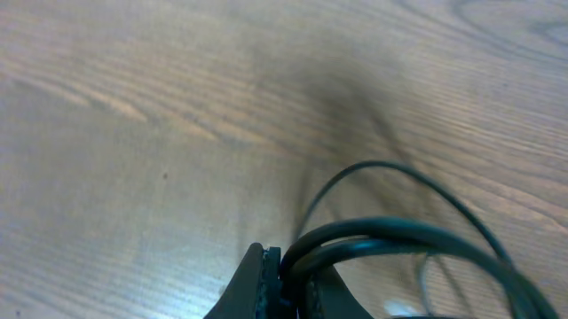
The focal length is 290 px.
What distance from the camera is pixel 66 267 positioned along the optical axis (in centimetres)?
24.2

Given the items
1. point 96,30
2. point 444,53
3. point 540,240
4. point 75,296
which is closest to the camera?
point 75,296

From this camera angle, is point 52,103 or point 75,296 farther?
point 52,103

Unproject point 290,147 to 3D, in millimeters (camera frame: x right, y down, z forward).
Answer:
(4, -12, 285)

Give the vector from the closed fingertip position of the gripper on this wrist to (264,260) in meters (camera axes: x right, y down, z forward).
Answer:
(-0.005, -0.005, -0.015)

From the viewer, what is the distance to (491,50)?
337 mm

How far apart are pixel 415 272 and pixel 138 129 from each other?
29.4 cm

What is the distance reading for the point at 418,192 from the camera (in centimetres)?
28.2

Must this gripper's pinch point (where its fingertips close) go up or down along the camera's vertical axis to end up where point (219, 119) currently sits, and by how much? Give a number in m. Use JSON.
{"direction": "up", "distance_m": 0.075}

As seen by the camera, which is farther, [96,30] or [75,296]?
[96,30]

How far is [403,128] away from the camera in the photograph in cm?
30.0

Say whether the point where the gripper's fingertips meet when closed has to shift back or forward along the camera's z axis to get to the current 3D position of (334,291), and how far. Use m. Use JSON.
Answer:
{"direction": "back", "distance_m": 0.033}

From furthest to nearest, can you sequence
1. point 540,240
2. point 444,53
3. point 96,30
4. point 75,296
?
1. point 444,53
2. point 96,30
3. point 540,240
4. point 75,296

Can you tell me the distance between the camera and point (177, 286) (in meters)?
0.244

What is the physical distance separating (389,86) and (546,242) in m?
0.216

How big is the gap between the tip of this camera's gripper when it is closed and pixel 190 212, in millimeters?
188

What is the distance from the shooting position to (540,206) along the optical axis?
0.941 feet

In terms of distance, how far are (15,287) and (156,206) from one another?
0.410 feet

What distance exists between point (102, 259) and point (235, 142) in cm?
15.4

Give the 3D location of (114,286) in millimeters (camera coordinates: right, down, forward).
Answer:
(-145, 107, 240)

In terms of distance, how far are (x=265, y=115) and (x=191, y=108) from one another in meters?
0.075

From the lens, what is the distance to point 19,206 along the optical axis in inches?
9.94

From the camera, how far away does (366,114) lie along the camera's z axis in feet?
0.989

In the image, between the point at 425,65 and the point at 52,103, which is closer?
the point at 52,103

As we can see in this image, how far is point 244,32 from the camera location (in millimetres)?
319

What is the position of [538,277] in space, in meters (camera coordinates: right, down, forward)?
(0.235, 0.110, 0.267)

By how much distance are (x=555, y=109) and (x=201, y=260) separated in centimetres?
40.8
